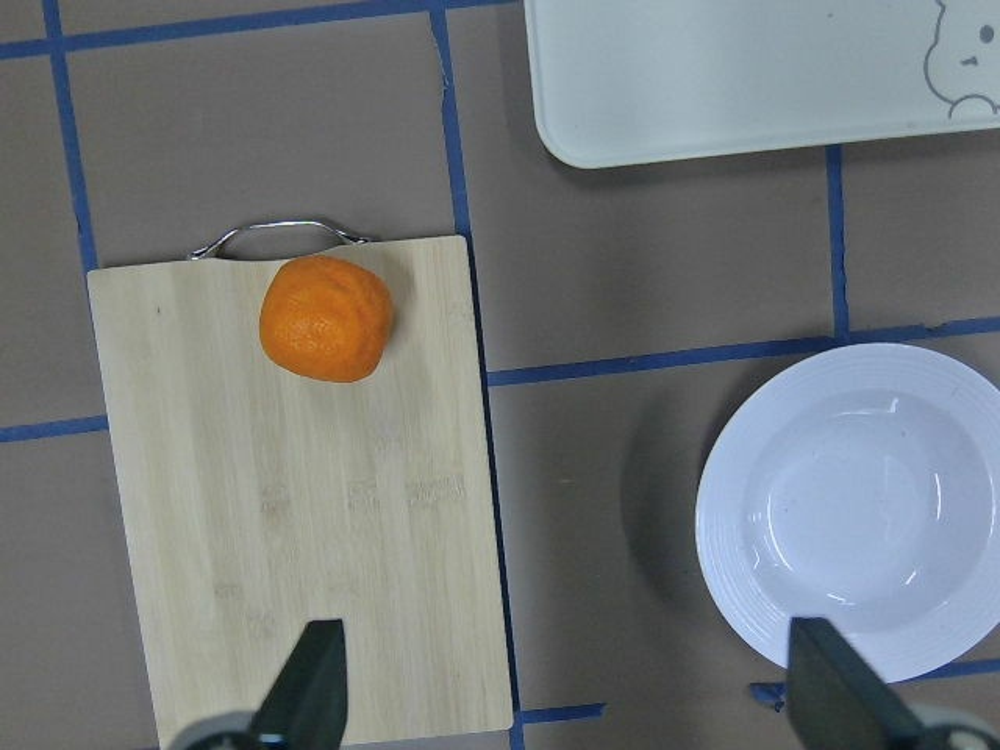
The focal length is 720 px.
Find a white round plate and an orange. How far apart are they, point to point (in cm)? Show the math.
White round plate: pixel (857, 503), depth ≈ 48.2 cm
Orange: pixel (324, 319), depth ≈ 39.2 cm
Gap in the image plane ≈ 35.3 cm
Depth gap = 48.2 - 39.2 = 9.0 cm
Straight-line distance = √(gap in the image plane² + depth gap²) = √(35.3² + 9.0²) = 36.4 cm
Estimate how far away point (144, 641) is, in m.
0.481
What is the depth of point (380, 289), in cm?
41.9
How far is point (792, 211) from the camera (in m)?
0.467
